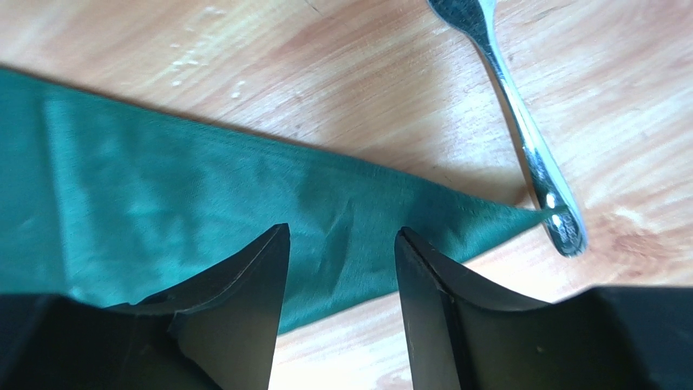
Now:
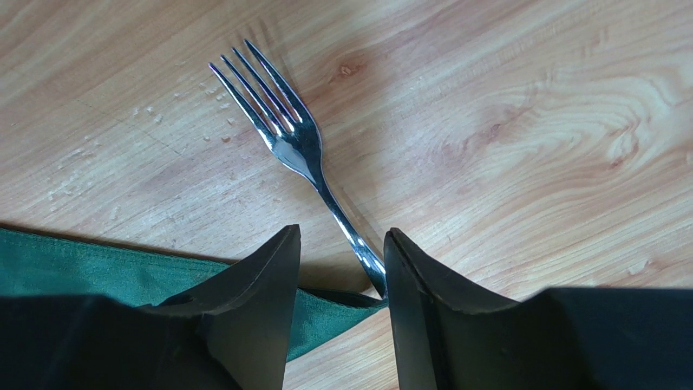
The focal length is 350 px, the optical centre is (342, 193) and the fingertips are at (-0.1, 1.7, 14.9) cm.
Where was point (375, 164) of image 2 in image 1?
[561, 23]
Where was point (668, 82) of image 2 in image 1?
out of view
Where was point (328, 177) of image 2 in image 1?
[498, 41]
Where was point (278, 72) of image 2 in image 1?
out of view
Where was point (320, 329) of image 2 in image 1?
[468, 243]
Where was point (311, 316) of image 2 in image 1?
[459, 222]
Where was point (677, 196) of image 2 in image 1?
out of view
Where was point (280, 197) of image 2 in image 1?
[430, 71]
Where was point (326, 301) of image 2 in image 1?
[481, 201]
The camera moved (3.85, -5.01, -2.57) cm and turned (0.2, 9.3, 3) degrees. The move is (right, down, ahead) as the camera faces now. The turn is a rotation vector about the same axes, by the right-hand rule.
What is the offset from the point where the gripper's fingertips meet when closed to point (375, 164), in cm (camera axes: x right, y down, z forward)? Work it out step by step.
Match in image 1: (561, 23)
Lens distortion: small
Corrected for the turn = (561, 23) rotated by (-0.2, -9.3, -3) degrees = (480, 29)
Shift in y = 29 - 164 = -135 px
Pixels from centre = 29 - 193 = -164 px
Depth = (focal length * move down - pixels from centre * move ahead) / shift = (350 * (-5.01) - (-164) * (-2.57)) / (-135) = (-1753.5 - 421.48) / (-135) = -2174.98 / (-135) = 16.1 cm
Right of the camera = (x - centre x) * depth / focal length = (375 - 342) * 16.1 / 350 = 1.5 cm
Down from the camera = (y - centre y) * depth / focal length = (164 - 193) * 16.1 / 350 = -1.3 cm
From the fingertips = (right, down, depth) - fingertips = (1.5, -1.3, 16.1) - (-0.1, 1.7, 14.9) = (1.6, -3.0, 1.2) cm
Is that point where the fingertips would close? no
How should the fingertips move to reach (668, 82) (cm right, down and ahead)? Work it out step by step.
Match in image 1: out of view, so can't triangulate
Depth: about 14.9 cm
Right of the camera: about 14.1 cm
Down from the camera: about -4.8 cm
From the fingertips = (right, down, depth) - fingertips = (14.1, -4.8, 14.9) - (-0.1, 1.7, 14.9) = (14.2, -6.5, 0.0) cm
Is that point where the fingertips would close? no
